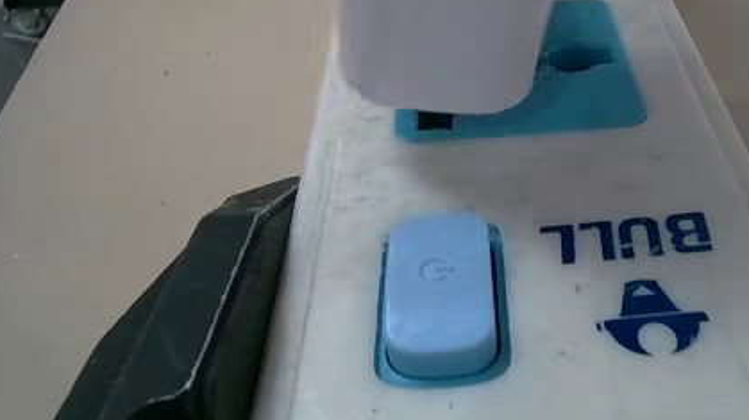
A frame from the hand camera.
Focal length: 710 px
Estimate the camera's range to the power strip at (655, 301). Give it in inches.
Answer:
About 3 inches
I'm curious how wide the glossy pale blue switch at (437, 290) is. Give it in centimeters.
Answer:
About 1 centimeter
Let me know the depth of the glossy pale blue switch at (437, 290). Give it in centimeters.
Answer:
About 7 centimeters
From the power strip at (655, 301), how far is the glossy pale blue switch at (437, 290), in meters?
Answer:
About 0.02 meters
